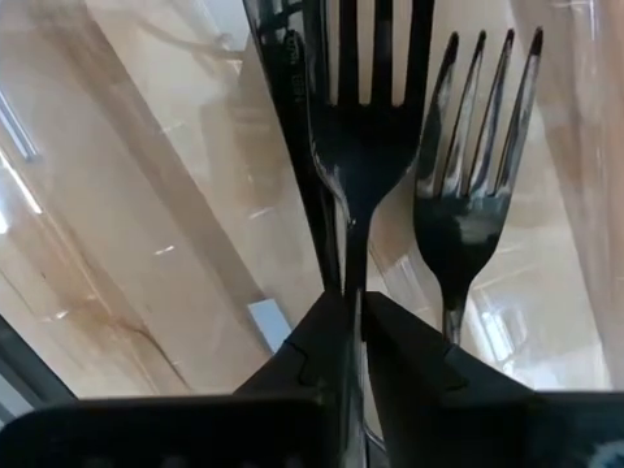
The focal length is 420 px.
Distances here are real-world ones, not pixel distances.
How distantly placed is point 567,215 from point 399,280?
45mm

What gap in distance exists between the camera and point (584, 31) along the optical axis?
86 millimetres

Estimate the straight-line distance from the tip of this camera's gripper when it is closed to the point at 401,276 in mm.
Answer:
15

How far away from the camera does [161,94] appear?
0.10m

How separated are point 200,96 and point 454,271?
7.6cm

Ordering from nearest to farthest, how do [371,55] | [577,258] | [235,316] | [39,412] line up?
[39,412] < [371,55] < [577,258] < [235,316]

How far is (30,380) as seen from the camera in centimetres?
15.8

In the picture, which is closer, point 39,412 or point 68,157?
point 39,412

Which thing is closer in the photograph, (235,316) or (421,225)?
(421,225)

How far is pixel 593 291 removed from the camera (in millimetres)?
111

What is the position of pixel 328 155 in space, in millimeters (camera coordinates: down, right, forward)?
(-17, 4, 93)

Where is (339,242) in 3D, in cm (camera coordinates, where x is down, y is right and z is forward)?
(0.2, 0.7, 10.3)

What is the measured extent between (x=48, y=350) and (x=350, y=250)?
0.390ft

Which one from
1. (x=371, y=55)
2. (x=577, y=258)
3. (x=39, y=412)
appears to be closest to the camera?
(x=39, y=412)

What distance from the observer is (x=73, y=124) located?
0.11m

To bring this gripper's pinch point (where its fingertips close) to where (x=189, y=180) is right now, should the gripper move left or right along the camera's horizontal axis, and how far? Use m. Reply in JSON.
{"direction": "left", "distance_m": 0.046}

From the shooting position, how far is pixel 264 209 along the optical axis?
4.47 inches

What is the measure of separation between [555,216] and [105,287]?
131mm

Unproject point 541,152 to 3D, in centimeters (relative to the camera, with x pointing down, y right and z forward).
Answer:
(-1.9, 5.4, 9.8)

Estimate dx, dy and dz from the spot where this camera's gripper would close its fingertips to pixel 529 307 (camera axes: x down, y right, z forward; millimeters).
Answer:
(2, 47, 7)

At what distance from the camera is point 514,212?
105 mm

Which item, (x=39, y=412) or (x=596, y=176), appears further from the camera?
(x=596, y=176)

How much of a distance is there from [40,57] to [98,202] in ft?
0.12

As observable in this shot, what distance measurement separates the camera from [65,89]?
107mm

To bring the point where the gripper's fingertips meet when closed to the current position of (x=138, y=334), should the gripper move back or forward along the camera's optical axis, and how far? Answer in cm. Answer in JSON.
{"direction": "forward", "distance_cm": 3.2}

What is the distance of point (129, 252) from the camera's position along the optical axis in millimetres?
126
